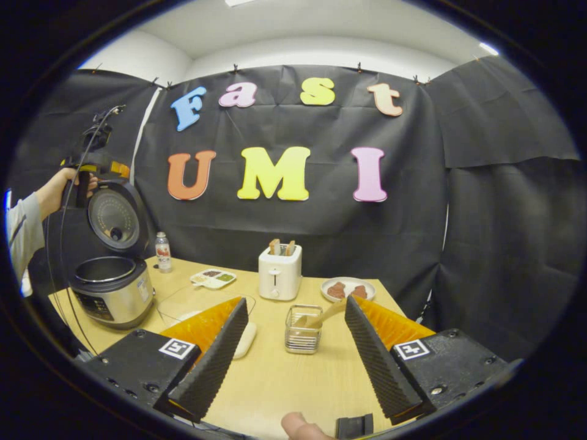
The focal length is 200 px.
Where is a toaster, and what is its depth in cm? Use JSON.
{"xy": [278, 266], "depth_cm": 57.3}
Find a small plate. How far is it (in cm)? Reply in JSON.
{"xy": [351, 282], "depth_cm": 72.5}
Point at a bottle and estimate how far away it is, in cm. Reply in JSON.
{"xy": [161, 242], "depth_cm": 66.0}
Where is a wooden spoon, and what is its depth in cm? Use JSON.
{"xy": [308, 321], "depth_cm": 35.8}
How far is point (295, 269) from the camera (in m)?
0.60
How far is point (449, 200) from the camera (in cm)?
77.9
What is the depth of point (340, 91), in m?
0.84
